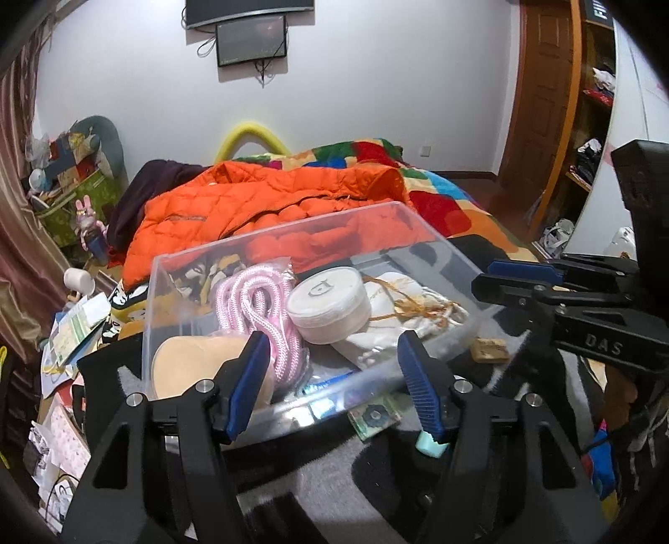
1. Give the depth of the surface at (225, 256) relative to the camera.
217 millimetres.
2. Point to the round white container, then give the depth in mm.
(330, 304), 177 millimetres
